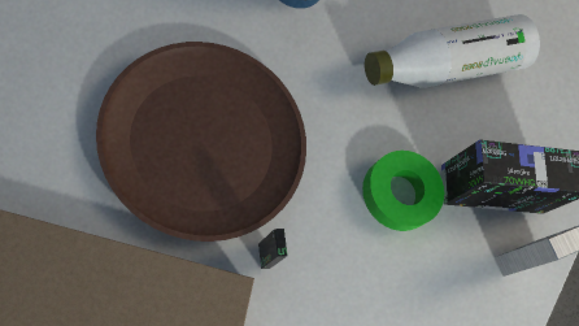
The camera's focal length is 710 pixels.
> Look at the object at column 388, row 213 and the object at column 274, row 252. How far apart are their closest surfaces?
10 cm
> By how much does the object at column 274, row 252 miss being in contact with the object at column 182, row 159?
1 cm
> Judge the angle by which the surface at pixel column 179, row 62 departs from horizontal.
24°
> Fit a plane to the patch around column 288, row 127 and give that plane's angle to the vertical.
63°
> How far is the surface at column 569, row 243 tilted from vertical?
90°
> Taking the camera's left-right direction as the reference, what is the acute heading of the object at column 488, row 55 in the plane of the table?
17°
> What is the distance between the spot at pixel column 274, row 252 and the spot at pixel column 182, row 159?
12 cm
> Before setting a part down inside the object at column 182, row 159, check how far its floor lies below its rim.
1 cm
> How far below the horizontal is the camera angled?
66°
